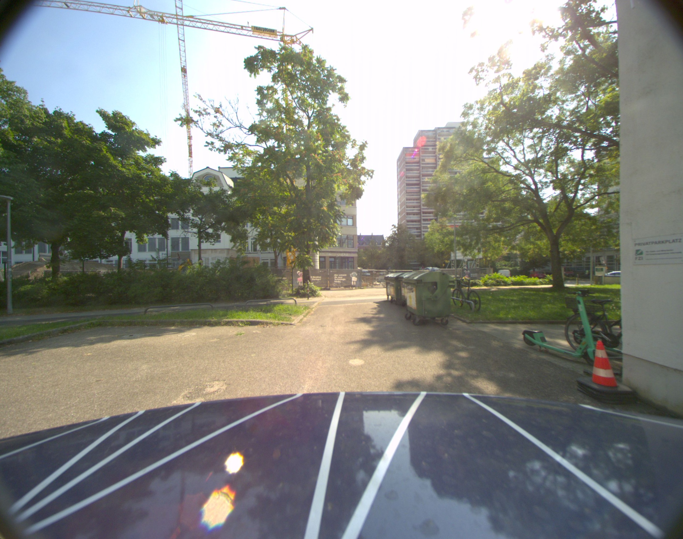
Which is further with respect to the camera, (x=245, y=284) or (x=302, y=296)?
(x=302, y=296)

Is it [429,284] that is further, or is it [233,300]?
[233,300]

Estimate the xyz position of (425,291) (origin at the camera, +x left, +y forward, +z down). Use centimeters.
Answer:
(-213, 618, 51)

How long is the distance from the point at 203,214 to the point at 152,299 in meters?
5.00

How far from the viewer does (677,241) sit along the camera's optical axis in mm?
2257

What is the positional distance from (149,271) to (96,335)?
733 cm

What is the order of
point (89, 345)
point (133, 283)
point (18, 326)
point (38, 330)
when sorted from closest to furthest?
point (89, 345) < point (38, 330) < point (18, 326) < point (133, 283)

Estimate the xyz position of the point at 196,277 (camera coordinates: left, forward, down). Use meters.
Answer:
(7.42, 12.18, 0.29)

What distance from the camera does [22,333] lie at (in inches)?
255

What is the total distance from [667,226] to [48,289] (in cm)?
1877

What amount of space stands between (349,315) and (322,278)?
14639 mm

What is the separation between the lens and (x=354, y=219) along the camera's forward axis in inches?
1808

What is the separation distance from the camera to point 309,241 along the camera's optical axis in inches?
497

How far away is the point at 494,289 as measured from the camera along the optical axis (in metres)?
17.4

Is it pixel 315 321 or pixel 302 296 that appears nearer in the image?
pixel 315 321

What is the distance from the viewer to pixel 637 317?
258 centimetres

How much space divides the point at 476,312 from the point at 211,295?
12170mm

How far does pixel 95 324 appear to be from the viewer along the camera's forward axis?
7.29m

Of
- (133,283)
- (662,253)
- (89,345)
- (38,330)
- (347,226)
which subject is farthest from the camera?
(347,226)

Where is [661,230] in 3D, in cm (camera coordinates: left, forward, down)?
(-315, 237, -41)

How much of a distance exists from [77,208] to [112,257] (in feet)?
11.4

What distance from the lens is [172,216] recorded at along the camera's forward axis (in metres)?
13.2

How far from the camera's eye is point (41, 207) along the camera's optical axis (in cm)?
1217
